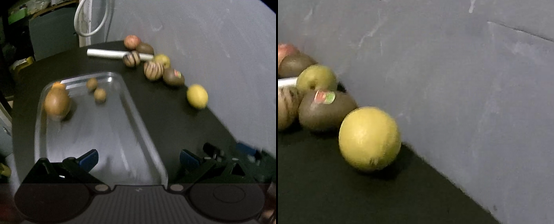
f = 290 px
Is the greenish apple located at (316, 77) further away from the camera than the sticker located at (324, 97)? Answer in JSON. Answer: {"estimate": true}
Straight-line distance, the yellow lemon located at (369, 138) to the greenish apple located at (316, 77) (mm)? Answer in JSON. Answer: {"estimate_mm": 152}
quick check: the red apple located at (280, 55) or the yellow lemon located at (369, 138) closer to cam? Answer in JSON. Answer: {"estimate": "yellow lemon"}
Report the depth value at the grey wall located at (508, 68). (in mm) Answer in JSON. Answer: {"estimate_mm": 189}
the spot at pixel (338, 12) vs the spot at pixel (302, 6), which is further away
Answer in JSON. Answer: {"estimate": "spot at pixel (302, 6)"}
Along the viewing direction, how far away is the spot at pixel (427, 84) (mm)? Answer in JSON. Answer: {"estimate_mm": 260}
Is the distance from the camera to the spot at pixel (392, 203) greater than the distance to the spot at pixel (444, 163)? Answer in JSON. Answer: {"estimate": false}
